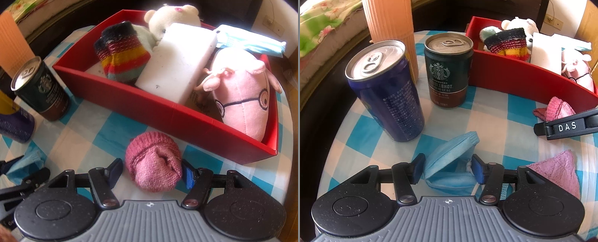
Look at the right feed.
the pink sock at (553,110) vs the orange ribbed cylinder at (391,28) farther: pink sock
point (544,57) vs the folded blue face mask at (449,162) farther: point (544,57)
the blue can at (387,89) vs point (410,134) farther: point (410,134)
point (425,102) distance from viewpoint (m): 0.209
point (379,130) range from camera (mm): 184
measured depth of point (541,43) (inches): 7.2
